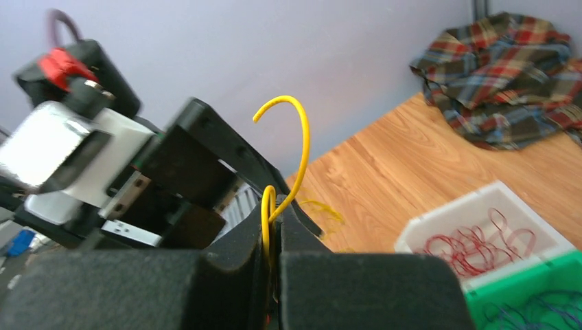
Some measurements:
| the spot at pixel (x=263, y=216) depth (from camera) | 4 inches |
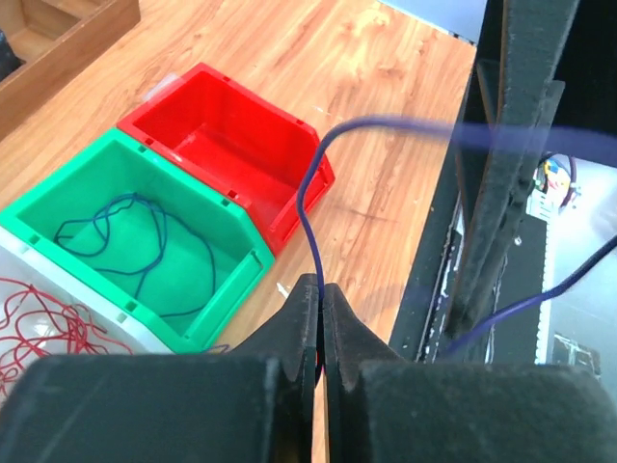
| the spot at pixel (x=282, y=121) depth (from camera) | 17 inches |
